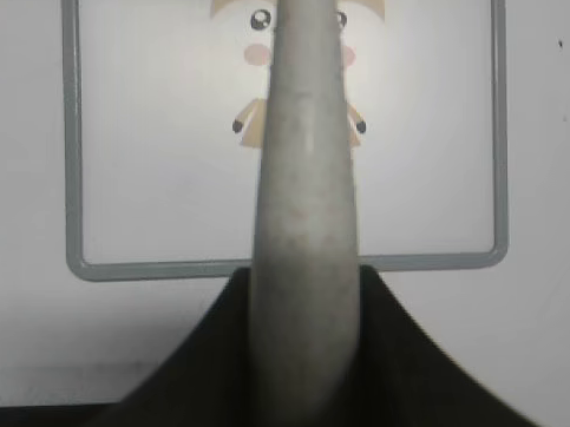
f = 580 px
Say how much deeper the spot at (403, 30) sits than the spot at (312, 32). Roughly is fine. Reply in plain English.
The spot at (403, 30) is farther from the camera than the spot at (312, 32) by 19 cm.
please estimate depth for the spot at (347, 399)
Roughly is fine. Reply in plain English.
From the viewpoint of this photo, the spot at (347, 399) is 9 cm away.
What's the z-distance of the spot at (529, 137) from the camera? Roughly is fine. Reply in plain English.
From where the picture was taken, the spot at (529, 137) is about 30 cm away.
